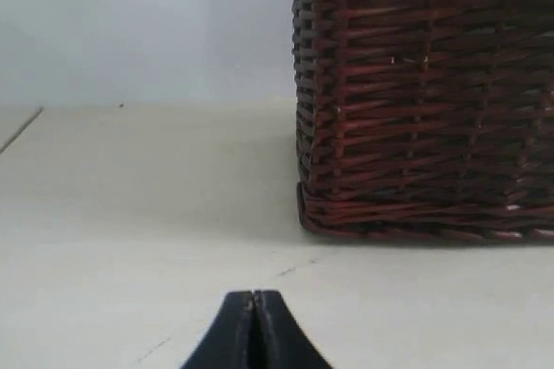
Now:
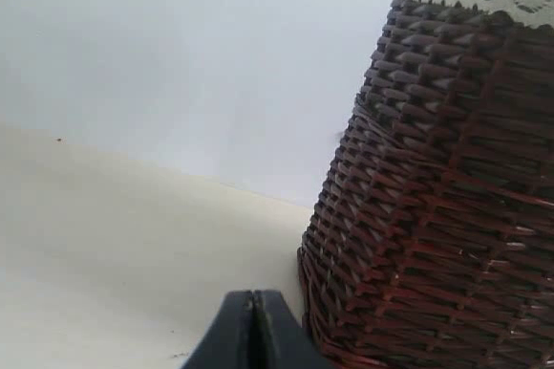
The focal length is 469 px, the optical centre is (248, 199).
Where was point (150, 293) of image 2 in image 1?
[245, 222]
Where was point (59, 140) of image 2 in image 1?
[121, 105]
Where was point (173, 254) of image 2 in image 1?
[257, 180]
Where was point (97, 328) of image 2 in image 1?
[205, 266]
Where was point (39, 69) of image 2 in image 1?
[79, 42]
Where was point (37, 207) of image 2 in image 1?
[120, 173]
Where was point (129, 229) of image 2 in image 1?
[209, 169]
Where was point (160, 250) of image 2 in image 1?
[244, 180]
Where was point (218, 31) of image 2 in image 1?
out of view
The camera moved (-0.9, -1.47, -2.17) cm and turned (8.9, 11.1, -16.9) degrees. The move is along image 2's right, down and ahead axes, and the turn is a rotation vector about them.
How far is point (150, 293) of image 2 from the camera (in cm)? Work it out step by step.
In image 1: (245, 222)
Lens distortion: small
Without the rotation = (245, 222) rotated by (-8.9, -11.1, 16.9) degrees = (135, 281)
Shift in x = 135 - 150 = -15 px
Pixels from centre = 135 - 248 = -113 px
Depth = (focal length * move right - pixels from centre * move ahead) / shift = (469 * (-0.9) - (-113) * (-2.17)) / (-15) = (-422.1 - 245.21) / (-15) = -667.31 / (-15) = 44.5 cm
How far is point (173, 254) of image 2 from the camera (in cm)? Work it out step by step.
In image 1: (257, 180)
Lens distortion: small
Without the rotation = (257, 180) rotated by (-8.9, -11.1, 16.9) degrees = (161, 242)
Shift in x = 161 - 173 = -12 px
Pixels from centre = 161 - 248 = -87 px
Depth = (focal length * move right - pixels from centre * move ahead) / shift = (469 * (-0.9) - (-87) * (-2.17)) / (-12) = (-422.1 - 188.79) / (-12) = -610.89 / (-12) = 50.9 cm
